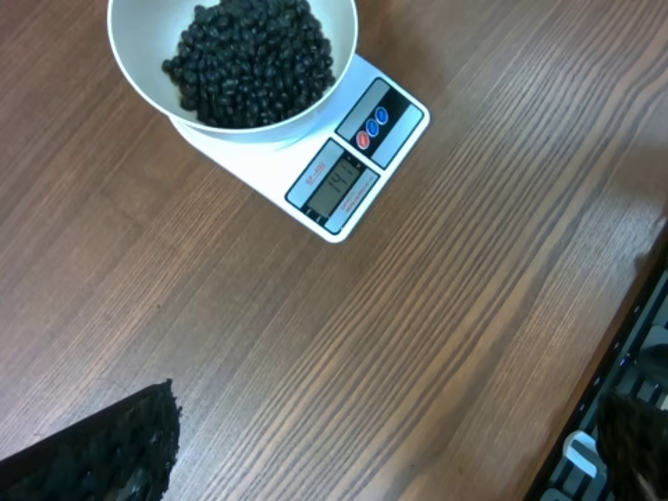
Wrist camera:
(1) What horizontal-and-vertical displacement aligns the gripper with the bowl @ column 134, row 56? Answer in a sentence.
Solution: In the plane normal to the approach direction, the tool must move to align with the bowl @ column 134, row 56 by 7.2 inches left and 2.3 inches up.
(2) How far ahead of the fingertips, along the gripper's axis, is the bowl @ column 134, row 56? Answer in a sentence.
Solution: The gripper's remaining advance to be level with the bowl @ column 134, row 56 is 10.5 inches.
